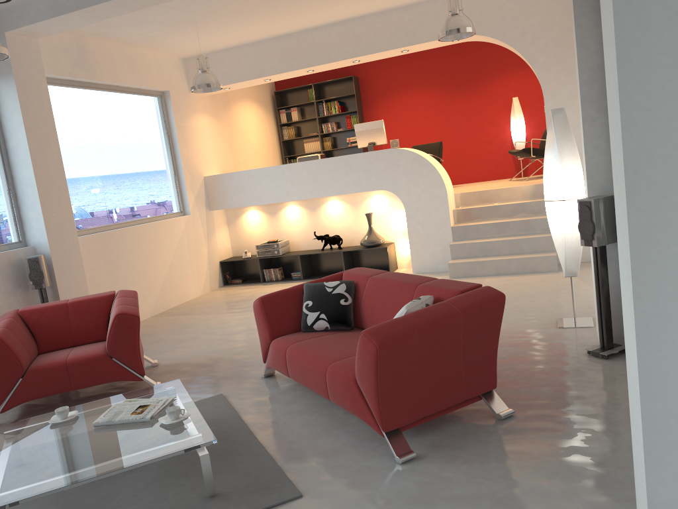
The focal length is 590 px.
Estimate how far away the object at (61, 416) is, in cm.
350.5
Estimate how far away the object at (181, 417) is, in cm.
325.6
